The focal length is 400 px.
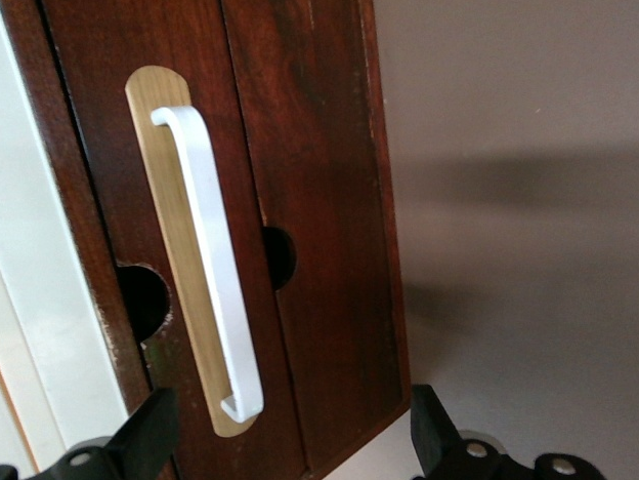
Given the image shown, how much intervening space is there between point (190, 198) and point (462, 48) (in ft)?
0.57

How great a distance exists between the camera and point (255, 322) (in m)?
0.24

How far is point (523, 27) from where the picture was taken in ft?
0.66

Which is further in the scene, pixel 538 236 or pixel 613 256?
pixel 538 236

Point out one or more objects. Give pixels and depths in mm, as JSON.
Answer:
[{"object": "pale wood strip", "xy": [179, 271], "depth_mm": 205}]

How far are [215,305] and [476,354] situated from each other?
0.623ft

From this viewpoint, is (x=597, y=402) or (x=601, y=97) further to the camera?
(x=597, y=402)

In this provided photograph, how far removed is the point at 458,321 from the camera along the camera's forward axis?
0.28 meters

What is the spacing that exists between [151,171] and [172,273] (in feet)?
0.17

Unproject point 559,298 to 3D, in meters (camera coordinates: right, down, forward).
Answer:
(0.136, 0.033, 0.222)

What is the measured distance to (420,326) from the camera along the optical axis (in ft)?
1.03

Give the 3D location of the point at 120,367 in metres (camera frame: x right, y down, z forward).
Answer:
(-0.099, 0.064, 0.196)

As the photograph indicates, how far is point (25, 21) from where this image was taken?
16.0cm

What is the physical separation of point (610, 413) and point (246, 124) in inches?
10.15

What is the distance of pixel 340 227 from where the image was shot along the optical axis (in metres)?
0.27

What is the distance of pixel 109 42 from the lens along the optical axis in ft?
0.58

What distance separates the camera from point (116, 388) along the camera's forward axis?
0.644 ft

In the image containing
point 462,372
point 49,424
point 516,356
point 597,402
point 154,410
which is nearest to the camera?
point 154,410
